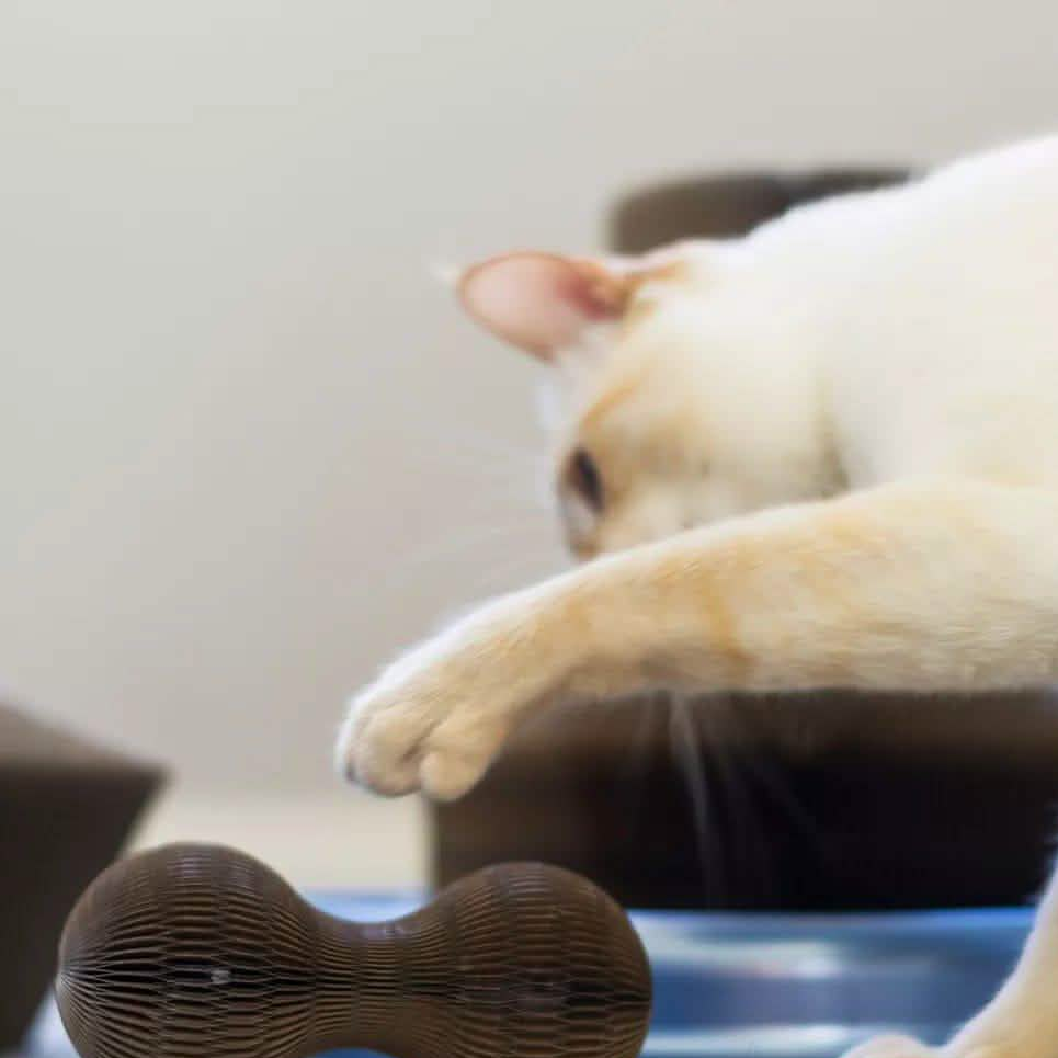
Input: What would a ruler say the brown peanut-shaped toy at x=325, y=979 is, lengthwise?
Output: Probably 0.140 metres.
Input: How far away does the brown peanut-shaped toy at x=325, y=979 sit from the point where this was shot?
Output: It's 0.600 metres away.
